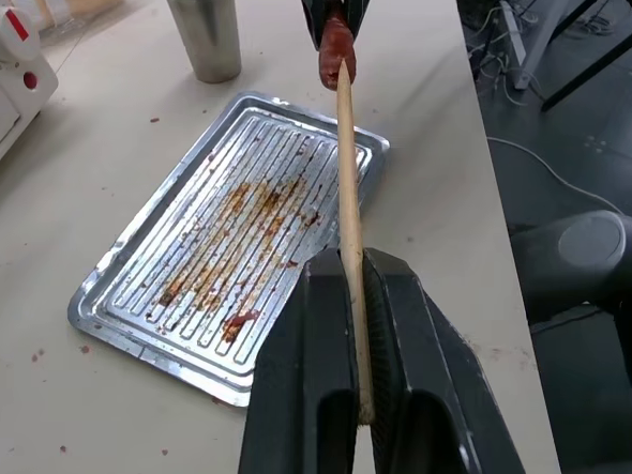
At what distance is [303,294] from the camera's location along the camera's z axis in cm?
7.4

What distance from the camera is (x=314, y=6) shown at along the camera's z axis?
0.727 ft

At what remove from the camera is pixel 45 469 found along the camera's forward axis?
20.7 centimetres

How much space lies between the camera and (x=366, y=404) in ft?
0.228

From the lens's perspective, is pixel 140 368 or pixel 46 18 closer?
pixel 140 368

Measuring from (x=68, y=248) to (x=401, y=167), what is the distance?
0.773ft

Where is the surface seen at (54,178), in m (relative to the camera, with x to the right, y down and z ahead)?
(-0.201, -0.045, 0.325)

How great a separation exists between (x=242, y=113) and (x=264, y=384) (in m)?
0.318

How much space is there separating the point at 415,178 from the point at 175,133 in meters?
0.196

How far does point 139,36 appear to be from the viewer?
0.432 m

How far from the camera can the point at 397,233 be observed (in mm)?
269

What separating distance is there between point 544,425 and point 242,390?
0.149m

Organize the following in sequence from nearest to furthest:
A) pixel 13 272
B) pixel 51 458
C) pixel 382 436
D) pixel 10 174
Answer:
1. pixel 382 436
2. pixel 51 458
3. pixel 13 272
4. pixel 10 174

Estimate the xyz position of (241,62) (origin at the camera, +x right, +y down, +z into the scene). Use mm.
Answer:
(-70, -165, 399)

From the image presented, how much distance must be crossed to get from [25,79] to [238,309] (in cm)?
25.7

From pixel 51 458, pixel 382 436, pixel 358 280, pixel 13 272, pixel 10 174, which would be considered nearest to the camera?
pixel 382 436

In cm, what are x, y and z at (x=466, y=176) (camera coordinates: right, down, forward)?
(10.5, -4.3, 29.3)

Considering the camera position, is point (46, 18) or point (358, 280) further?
point (46, 18)

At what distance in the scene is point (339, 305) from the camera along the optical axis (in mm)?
71

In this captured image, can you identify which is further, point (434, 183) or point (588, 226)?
point (588, 226)

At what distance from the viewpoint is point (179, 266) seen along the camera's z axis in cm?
26.6

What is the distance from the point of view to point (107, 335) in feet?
0.792

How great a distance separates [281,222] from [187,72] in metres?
0.207
